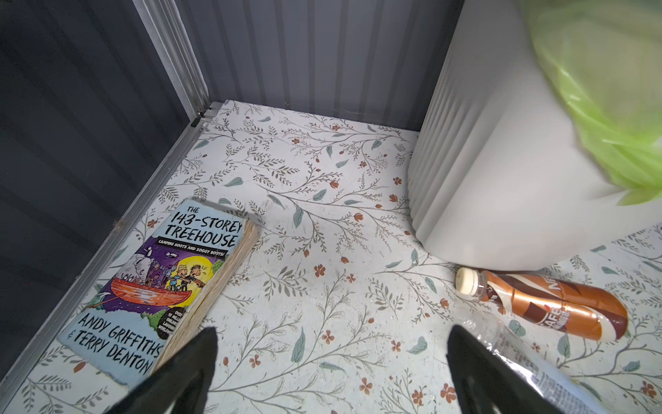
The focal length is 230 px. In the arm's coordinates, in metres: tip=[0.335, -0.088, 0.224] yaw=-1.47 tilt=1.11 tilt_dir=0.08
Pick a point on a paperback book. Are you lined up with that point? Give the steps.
Paperback book: pixel (161, 286)
Going straight down, the gripper lands at: (319, 374)
Offset right in the picture: about -0.193 m
Offset up in the picture: about 0.082 m
Picture right, in the arm's axes = (cos(yaw), sin(yaw)) = (cos(-1.47), sin(-1.47)) = (0.101, -0.995)
Picture up, in the arm's axes = (-sin(yaw), cos(yaw)) = (0.995, 0.101)
Move = offset right * picture right + offset up * picture up = -0.193 * (0.101, -0.995) + 0.082 * (0.995, 0.101) = (0.062, 0.200) m
Goal = tip + move = (0.335, -0.088) + (0.062, 0.200) = (0.397, 0.112) m
Distance to move = sqrt(0.062^2 + 0.200^2) = 0.209 m
Lined up (within 0.02 m)? 0.209 >= 0.02, so no
